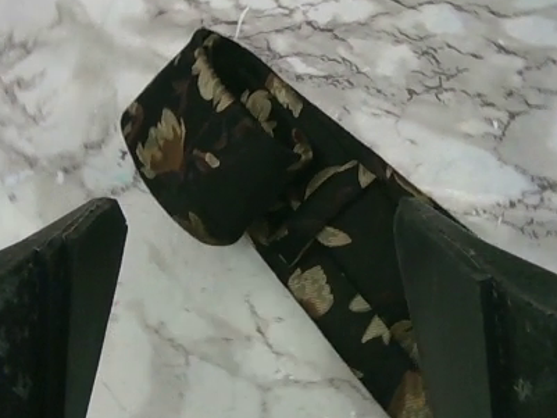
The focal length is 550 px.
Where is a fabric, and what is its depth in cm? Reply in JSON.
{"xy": [236, 154], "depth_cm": 19.5}
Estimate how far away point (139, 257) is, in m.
0.270
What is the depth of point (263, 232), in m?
0.229
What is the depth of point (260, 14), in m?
0.281
